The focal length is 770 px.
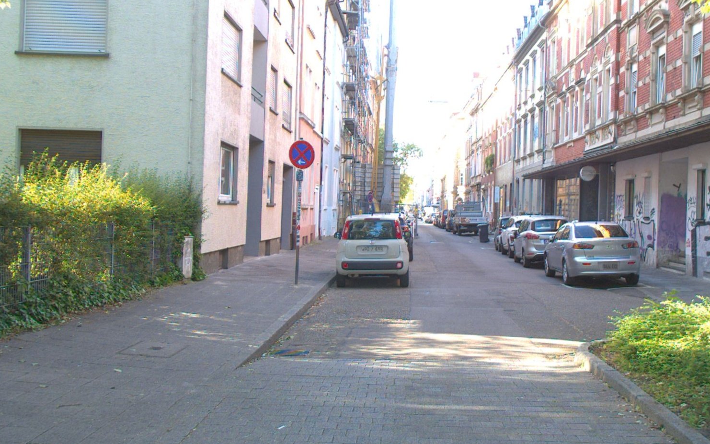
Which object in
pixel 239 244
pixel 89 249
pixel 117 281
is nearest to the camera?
pixel 89 249

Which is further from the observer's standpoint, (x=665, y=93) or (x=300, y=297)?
(x=665, y=93)

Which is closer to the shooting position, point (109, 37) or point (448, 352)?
point (448, 352)

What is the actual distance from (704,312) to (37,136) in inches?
515

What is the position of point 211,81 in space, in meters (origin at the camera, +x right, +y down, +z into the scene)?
(-2.97, -2.76, 16.02)

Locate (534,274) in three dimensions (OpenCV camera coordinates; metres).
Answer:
(4.93, 1.37, 21.08)

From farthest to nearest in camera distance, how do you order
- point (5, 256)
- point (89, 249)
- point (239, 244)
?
point (239, 244)
point (89, 249)
point (5, 256)

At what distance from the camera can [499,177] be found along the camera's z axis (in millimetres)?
64240

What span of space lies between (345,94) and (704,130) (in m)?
34.2

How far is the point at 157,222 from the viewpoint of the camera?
44.4ft

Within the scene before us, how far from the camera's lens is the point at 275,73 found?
24.7 metres

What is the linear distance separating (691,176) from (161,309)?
15.7 m

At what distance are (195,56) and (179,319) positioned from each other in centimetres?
709

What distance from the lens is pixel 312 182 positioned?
35.1m

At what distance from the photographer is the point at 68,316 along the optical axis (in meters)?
9.69

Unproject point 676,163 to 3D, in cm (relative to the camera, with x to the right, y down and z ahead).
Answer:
(993, -170, 2342)

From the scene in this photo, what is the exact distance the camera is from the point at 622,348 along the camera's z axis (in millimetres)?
7812

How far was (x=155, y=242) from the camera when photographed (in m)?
13.4

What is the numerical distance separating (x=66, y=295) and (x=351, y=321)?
13.1 feet

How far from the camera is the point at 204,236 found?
52.2ft

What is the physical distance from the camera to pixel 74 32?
16.1 metres

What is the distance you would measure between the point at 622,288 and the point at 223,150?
10.4 metres

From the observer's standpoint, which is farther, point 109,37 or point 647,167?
point 647,167
